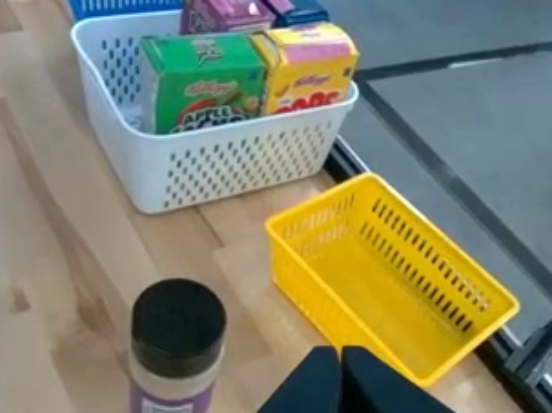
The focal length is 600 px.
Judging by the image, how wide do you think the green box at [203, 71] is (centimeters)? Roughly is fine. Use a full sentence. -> A grasp on the green box at [203, 71] requires a jaw opening of about 8 centimeters.
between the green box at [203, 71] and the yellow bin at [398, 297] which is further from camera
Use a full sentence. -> When the green box at [203, 71] and the yellow bin at [398, 297] are compared by camera distance, the farther is the yellow bin.
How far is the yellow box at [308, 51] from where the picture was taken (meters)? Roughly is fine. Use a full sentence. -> The yellow box at [308, 51] lies at roughly 0.41 meters from the camera.
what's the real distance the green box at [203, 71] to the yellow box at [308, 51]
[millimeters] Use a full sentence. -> As the crow flies, the green box at [203, 71] to the yellow box at [308, 51] is 80 millimeters.
